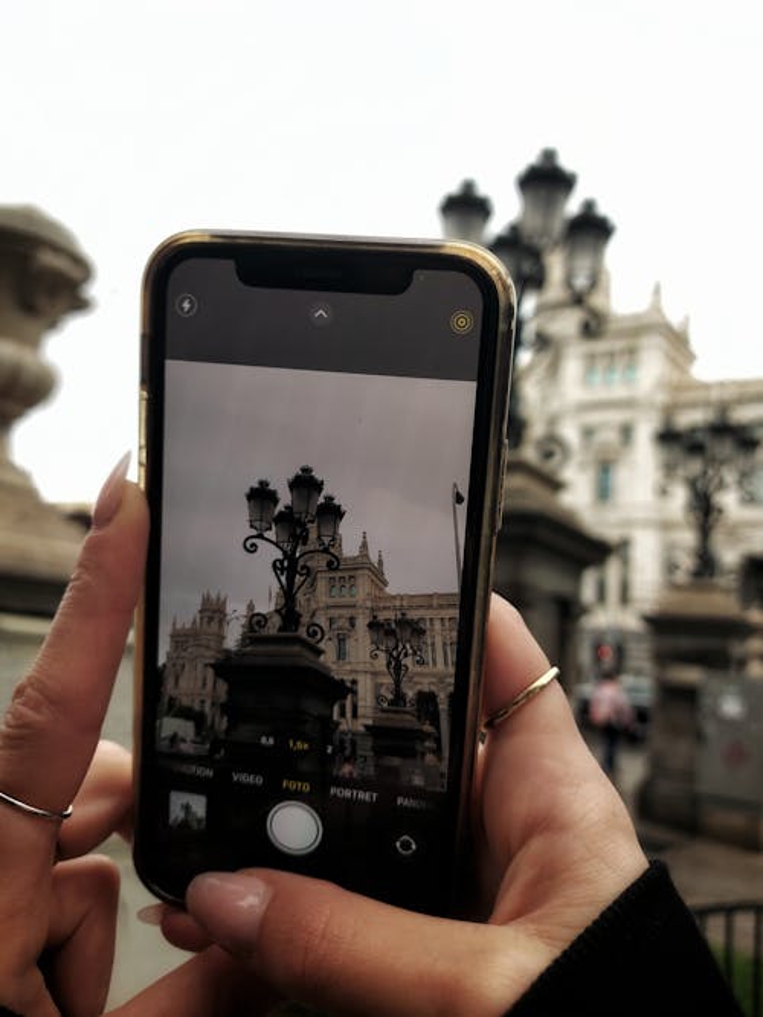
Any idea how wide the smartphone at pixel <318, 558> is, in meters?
About 0.074 meters.
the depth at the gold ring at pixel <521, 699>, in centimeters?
About 31.5 centimeters.
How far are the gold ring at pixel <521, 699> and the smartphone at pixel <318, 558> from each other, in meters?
0.054 meters or so.
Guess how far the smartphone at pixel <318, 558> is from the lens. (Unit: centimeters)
I'd estimate 31.9 centimeters.
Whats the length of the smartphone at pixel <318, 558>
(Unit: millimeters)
I make the smartphone at pixel <318, 558> about 139 millimeters.
